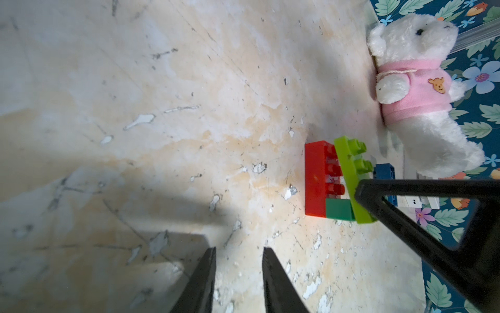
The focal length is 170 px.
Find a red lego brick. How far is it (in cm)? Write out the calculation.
Position in the image: (322, 161)
Opposite edges: (324, 141), (325, 217)
Apparent size = sqrt((325 - 324)**2 + (217 - 141)**2) = 76 px
Physical size ~ 6.3 cm
Distance from the camera = focal length * physical size / apparent size = 170 * 6.3 / 76 = 14.1 cm
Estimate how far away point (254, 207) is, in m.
0.122
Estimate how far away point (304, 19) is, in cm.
20.1
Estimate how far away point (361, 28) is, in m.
0.353
